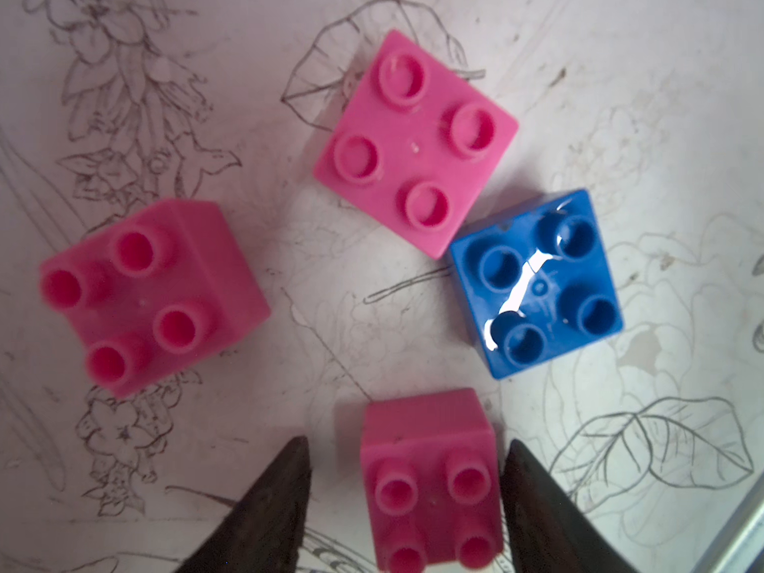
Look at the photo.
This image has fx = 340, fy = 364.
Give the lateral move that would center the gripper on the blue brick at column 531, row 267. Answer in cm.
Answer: Right: 2.6 cm.
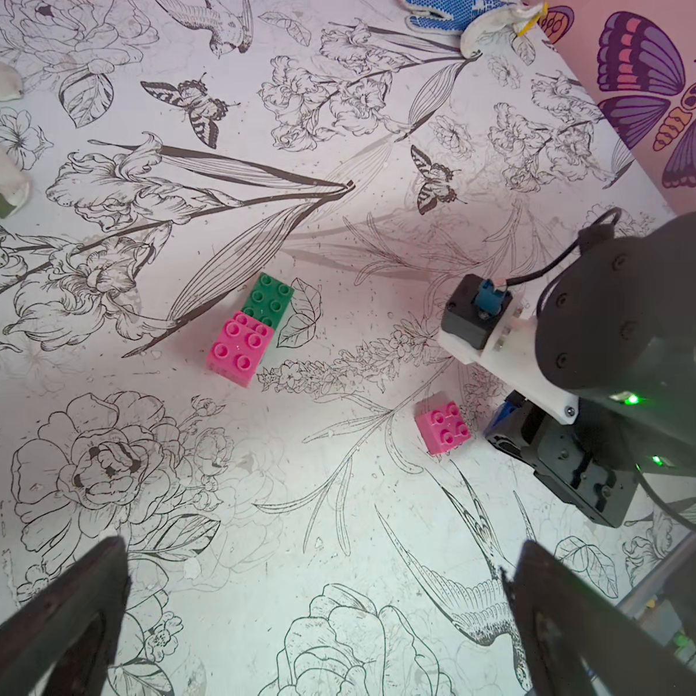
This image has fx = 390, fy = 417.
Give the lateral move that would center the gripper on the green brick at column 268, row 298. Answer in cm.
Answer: Left: 4.3 cm.
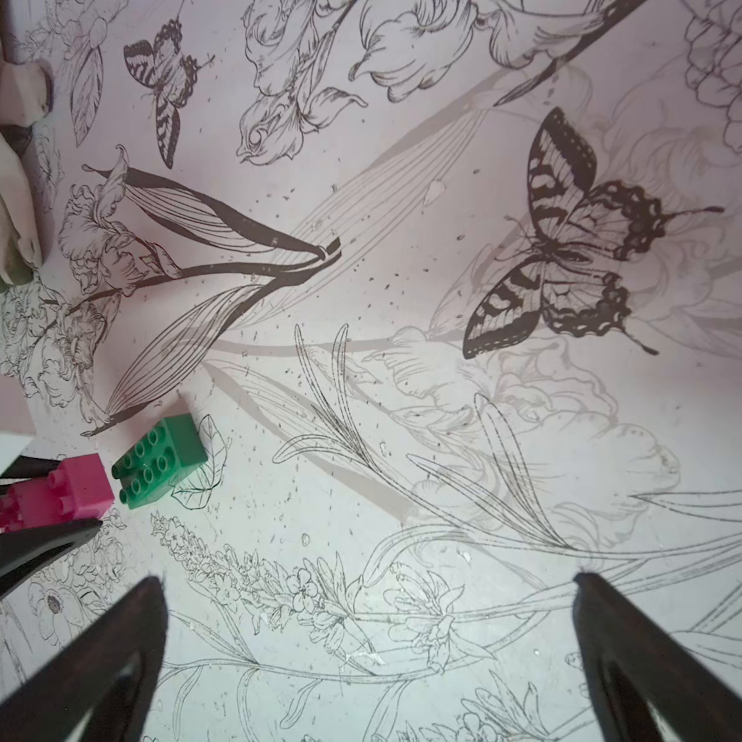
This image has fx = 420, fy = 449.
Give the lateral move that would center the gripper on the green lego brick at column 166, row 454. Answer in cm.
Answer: Left: 12.2 cm.
